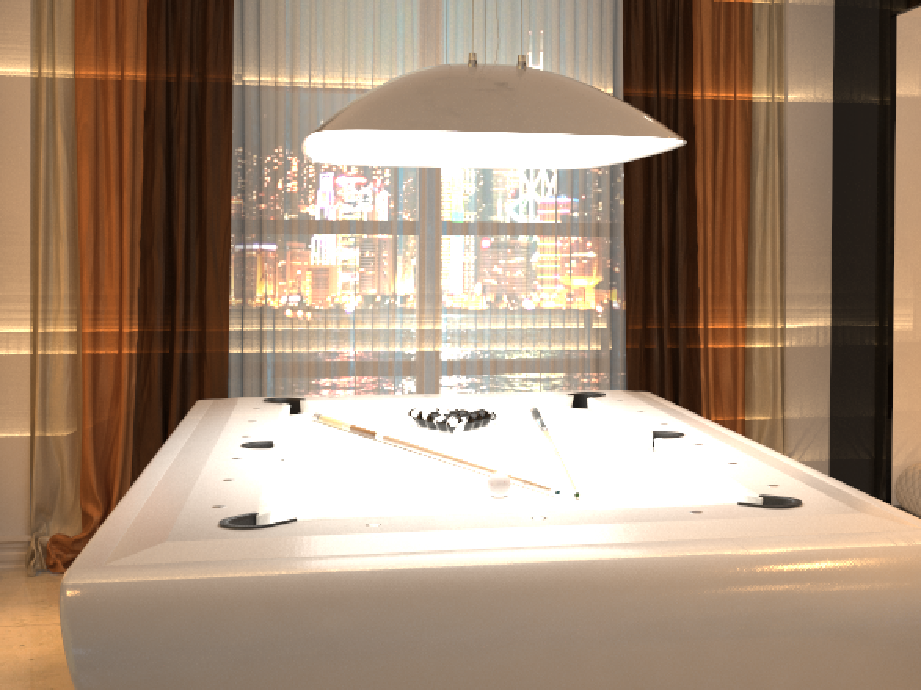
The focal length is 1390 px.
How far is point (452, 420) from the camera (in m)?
4.401
